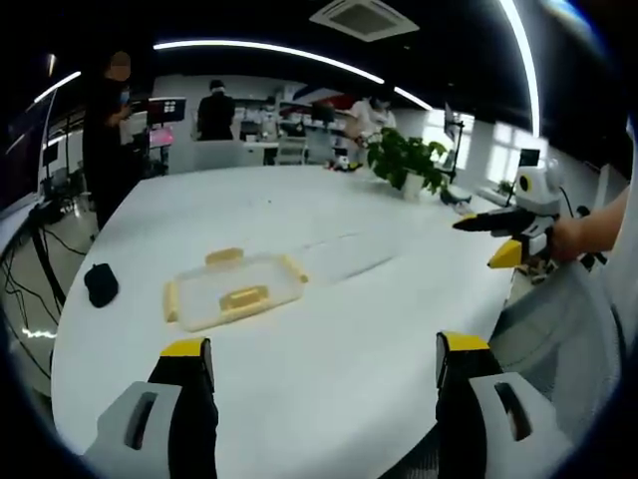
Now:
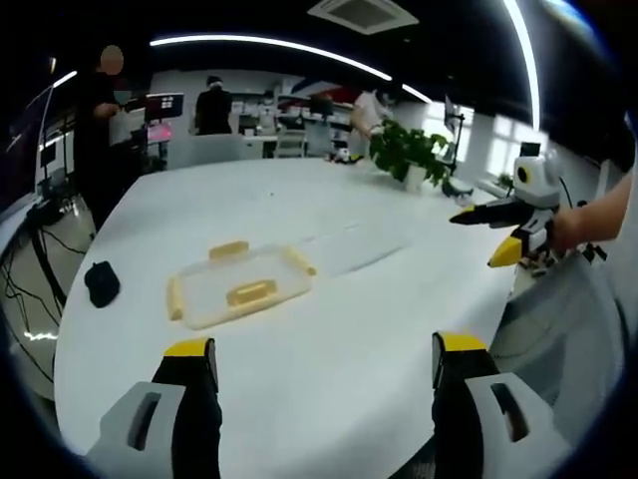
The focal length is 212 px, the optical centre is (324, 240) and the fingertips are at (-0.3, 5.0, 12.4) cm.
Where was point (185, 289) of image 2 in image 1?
[181, 293]
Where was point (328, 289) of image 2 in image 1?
[320, 296]
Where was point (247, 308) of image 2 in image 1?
[240, 313]
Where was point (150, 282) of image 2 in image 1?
[147, 285]
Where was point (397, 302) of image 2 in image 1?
[392, 310]
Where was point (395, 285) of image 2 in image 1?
[390, 293]
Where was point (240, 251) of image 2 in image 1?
[235, 258]
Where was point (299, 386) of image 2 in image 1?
[290, 389]
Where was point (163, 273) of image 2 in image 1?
[161, 277]
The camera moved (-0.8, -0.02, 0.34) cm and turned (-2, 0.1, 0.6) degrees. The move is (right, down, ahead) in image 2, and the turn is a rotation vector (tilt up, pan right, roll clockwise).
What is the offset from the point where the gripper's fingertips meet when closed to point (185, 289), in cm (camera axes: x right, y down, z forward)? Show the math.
Match in image 1: (181, 293)
Lens distortion: too large to triangulate
Depth by eye ~ 23.2 cm
Right of the camera ~ -18.4 cm
Down from the camera ~ 6.5 cm
From the fingertips = (right, down, depth) - fingertips = (-18.4, 6.5, 23.2) - (-0.3, 5.0, 12.4) = (-18.1, 1.5, 10.8) cm
Between the fingers? no
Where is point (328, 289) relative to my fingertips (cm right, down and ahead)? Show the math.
Match in image 1: (320, 296)
Lens distortion: small
With the camera's turn undone = (320, 296) rotated by (2, -0.1, -0.6) degrees = (320, 288)
Disparity in x = 320 - 328 = -8 px, too small to triangulate
Depth by eye ~ 27.7 cm
Right of the camera = (x - centre x) * depth / focal length = (328 - 324) * 27.7 / 212 = 0.5 cm
Down from the camera = (y - centre y) * depth / focal length = (289 - 240) * 27.7 / 212 = 6.4 cm
From the fingertips = (right, down, depth) - fingertips = (0.5, 6.4, 27.7) - (-0.3, 5.0, 12.4) = (0.8, 1.4, 15.3) cm
Between the fingers? no
